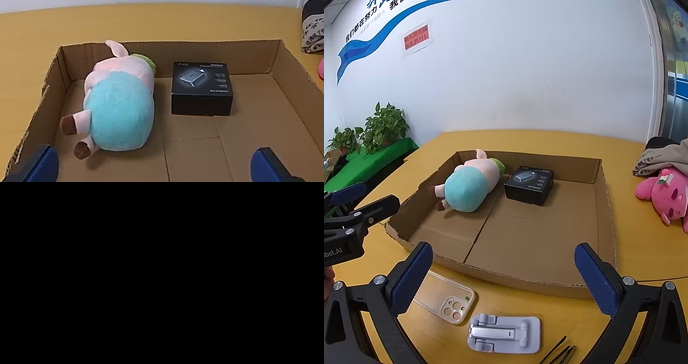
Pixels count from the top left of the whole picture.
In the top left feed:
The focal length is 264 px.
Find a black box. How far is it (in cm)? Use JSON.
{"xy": [202, 86], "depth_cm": 42.7}
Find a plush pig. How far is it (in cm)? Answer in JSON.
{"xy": [119, 102], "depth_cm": 32.0}
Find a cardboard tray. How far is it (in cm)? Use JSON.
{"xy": [311, 88], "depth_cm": 39.1}
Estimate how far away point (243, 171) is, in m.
0.337
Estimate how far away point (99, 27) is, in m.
0.751
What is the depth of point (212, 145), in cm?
38.0
